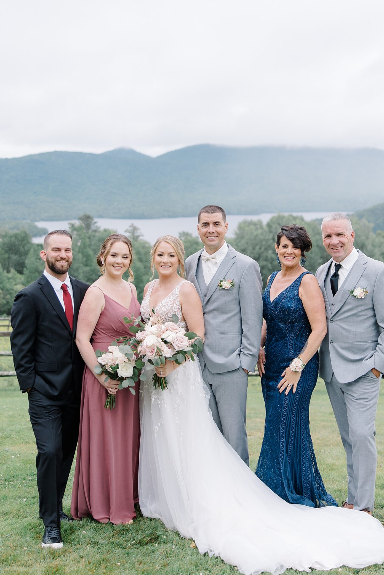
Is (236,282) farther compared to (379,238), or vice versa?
(379,238)

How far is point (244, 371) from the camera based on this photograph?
4.91 metres

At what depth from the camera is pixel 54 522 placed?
14.6 ft

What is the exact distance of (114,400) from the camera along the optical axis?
15.7 feet

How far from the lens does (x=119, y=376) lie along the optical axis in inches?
178

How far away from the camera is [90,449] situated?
15.8 ft

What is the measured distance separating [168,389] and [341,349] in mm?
1694

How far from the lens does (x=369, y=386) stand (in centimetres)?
481

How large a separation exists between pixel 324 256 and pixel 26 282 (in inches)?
684

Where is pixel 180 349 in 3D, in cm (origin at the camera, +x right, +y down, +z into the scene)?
(-10, 54, 448)

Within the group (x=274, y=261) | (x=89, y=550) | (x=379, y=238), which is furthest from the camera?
(x=379, y=238)

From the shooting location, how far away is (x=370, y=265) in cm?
482

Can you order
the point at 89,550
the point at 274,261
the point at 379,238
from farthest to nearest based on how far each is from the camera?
the point at 379,238 > the point at 274,261 > the point at 89,550

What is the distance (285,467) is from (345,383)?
3.26 feet

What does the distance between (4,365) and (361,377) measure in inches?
616

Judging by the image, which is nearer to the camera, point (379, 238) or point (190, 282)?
point (190, 282)

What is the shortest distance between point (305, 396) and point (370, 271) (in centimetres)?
135

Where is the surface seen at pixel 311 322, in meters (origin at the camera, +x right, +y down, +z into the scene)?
(1.13, 0.33, 4.83)

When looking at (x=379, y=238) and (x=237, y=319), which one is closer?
(x=237, y=319)

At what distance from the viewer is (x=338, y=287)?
195 inches

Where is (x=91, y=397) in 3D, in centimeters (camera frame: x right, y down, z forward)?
(-93, 102, 478)

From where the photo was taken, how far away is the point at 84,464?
481 centimetres

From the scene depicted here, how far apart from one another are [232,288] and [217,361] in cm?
70
